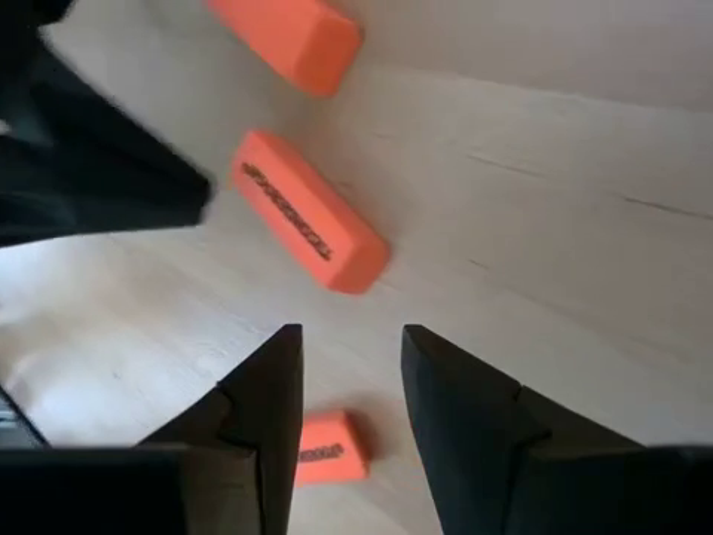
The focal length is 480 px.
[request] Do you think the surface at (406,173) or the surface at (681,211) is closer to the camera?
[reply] surface at (681,211)
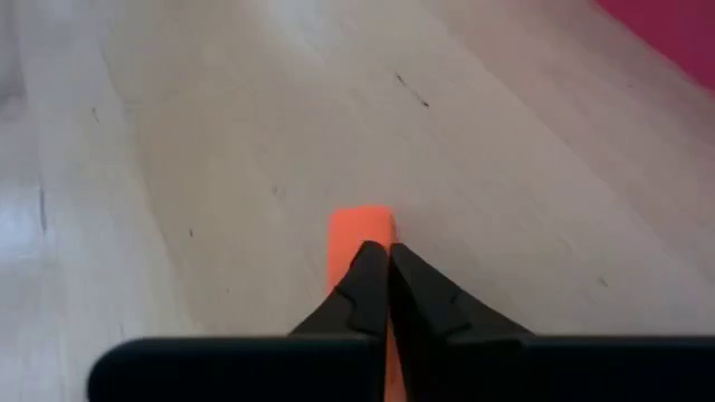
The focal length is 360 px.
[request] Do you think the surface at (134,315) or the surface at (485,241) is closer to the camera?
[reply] surface at (485,241)
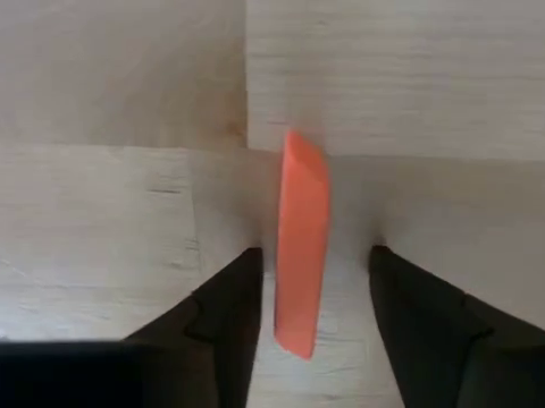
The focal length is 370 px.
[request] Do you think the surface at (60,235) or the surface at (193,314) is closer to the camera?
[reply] surface at (193,314)
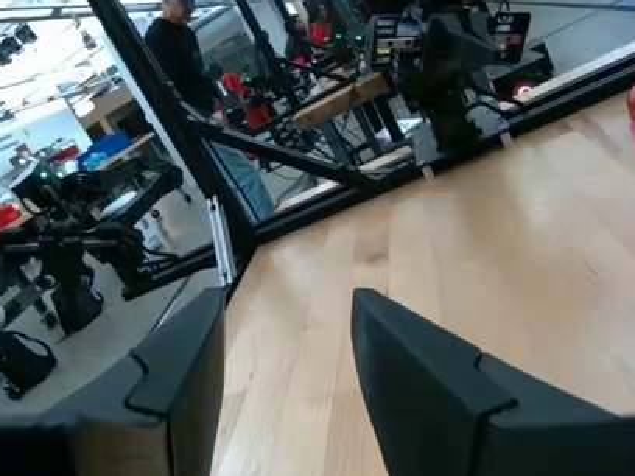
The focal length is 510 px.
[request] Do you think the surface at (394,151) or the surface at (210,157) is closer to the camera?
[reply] surface at (210,157)
